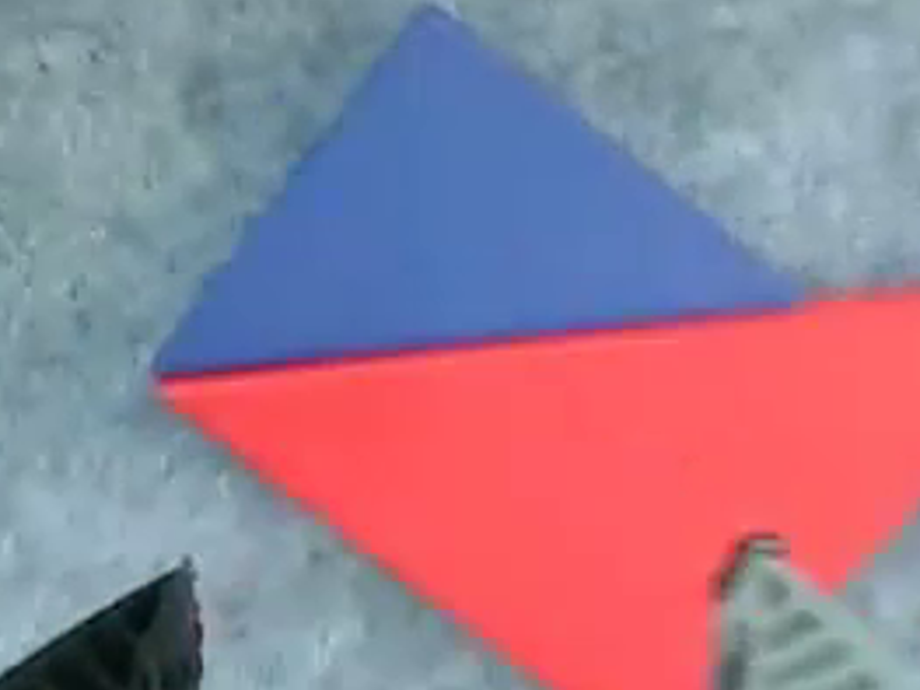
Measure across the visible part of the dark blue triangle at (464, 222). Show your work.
Physical size: about 3.3 cm
Edge pixels: (442, 13), (478, 341)
Size in pixels = sqrt((478 - 442)^2 + (341 - 13)^2) = 330 px
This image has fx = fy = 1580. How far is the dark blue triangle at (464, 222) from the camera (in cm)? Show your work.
Depth = focal length * physical size / size in pixels = 1580 * 3.3 / 330 = 15.8 cm
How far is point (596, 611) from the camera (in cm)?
16.7
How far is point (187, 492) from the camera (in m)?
0.177
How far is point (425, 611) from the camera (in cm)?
17.8
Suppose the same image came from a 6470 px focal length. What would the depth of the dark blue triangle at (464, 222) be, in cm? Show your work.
Depth = focal length * physical size / size in pixels = 6470 * 3.3 / 330 = 64.7 cm
